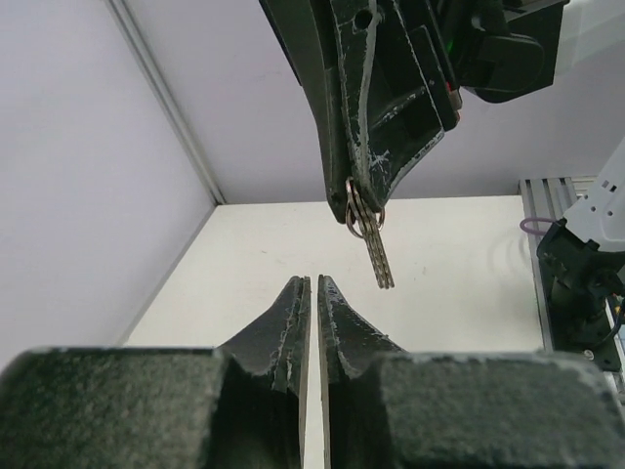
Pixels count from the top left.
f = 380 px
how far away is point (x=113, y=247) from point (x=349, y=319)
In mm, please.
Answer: About 754 millimeters apart.
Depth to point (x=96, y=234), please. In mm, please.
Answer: Roughly 703 millimeters from the viewpoint.
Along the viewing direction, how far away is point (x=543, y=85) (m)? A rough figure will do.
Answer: 0.27 meters or so.
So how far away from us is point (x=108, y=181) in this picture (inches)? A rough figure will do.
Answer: Around 29 inches.
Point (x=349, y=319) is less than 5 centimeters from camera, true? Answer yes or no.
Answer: no
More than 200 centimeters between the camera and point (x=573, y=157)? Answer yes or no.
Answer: no
